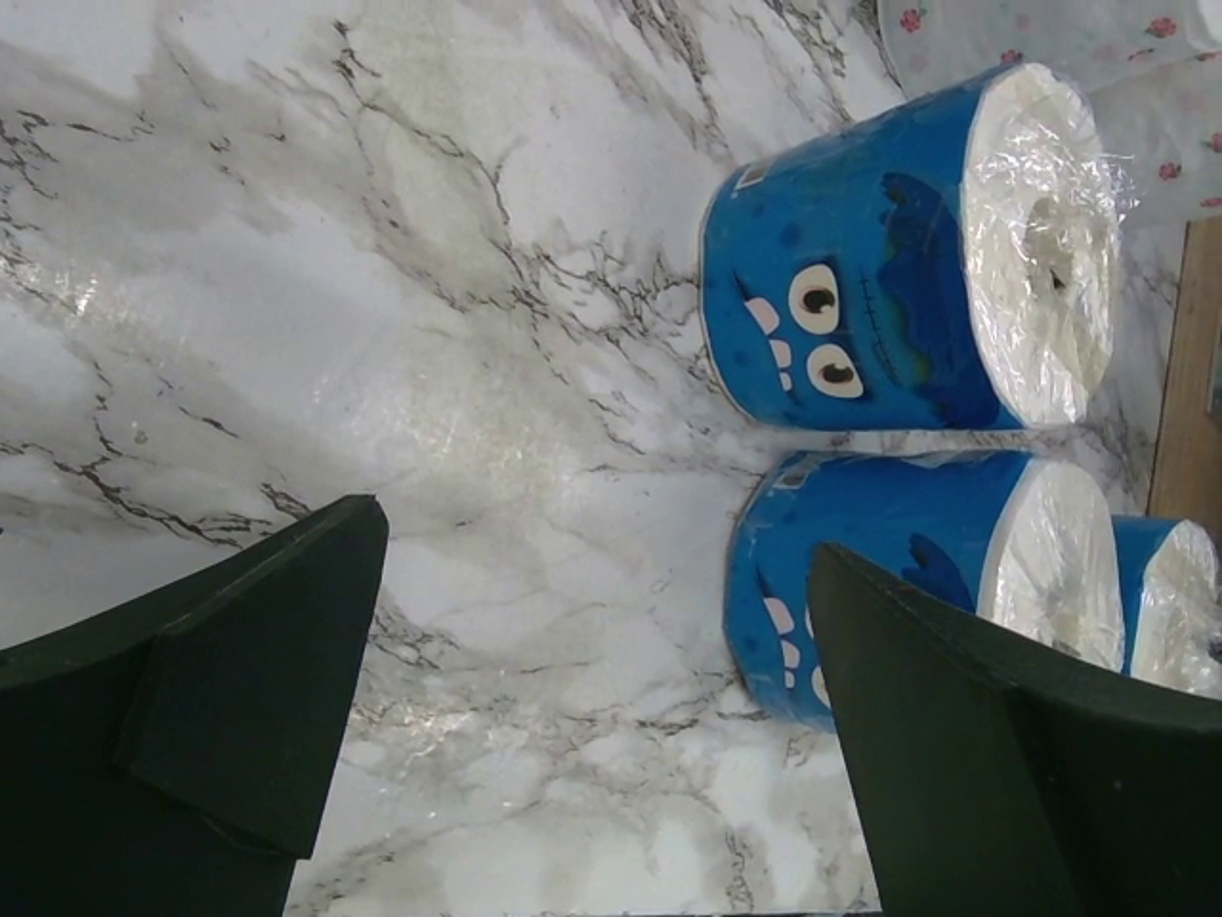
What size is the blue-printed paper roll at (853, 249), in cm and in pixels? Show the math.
Physical size: about 14.0 cm
Endpoints: (704, 253), (1118, 244)
Apparent size = sqrt((1118 - 704)^2 + (253 - 244)^2) = 414 px
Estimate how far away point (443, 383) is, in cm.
21.3
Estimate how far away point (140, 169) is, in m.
0.165
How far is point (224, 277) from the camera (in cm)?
17.7
